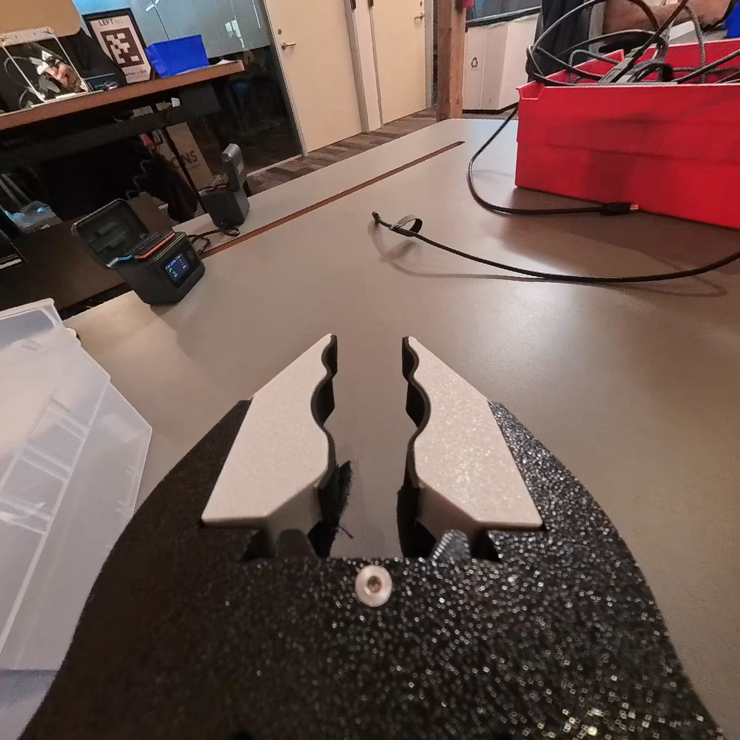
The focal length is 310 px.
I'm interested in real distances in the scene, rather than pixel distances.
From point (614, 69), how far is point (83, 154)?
1.845m

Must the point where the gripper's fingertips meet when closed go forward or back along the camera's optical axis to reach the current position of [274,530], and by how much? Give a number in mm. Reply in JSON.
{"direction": "back", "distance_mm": 89}

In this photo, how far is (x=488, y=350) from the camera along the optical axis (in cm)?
22.9

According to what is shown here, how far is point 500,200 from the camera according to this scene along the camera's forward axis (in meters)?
0.400

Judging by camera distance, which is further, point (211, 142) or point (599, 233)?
point (211, 142)

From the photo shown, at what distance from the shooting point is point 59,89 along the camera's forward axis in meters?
1.111

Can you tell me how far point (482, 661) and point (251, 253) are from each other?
0.445 m

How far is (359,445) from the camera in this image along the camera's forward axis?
7.56 inches

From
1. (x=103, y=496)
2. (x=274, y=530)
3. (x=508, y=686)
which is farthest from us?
(x=103, y=496)

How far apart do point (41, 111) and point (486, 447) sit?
5.489 ft

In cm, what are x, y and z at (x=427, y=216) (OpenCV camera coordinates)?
(7.4, -19.9, 40.1)

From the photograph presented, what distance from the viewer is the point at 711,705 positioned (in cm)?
10.5

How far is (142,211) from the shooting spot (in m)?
0.447

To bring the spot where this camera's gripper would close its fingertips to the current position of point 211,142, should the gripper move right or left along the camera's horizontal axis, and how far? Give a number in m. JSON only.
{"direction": "left", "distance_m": 1.649}

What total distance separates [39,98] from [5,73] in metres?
0.106

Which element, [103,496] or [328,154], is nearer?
[103,496]

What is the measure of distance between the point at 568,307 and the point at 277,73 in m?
4.337

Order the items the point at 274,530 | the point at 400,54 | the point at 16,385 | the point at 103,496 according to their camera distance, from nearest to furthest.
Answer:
the point at 274,530, the point at 16,385, the point at 103,496, the point at 400,54

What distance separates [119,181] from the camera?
1352 mm

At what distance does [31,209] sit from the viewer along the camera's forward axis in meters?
2.733

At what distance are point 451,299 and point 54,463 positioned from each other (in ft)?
0.904

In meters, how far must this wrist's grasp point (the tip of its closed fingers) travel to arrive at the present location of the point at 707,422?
0.189

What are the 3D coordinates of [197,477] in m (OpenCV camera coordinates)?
(-0.039, 0.025, 0.071)

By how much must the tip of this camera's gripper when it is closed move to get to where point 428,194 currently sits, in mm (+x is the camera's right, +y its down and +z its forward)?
(85, -241, 300)

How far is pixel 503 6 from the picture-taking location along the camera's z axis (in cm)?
361.5

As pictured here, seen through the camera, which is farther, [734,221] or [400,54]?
[400,54]

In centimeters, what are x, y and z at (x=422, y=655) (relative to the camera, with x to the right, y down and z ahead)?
(0.7, 3.9, 4.3)
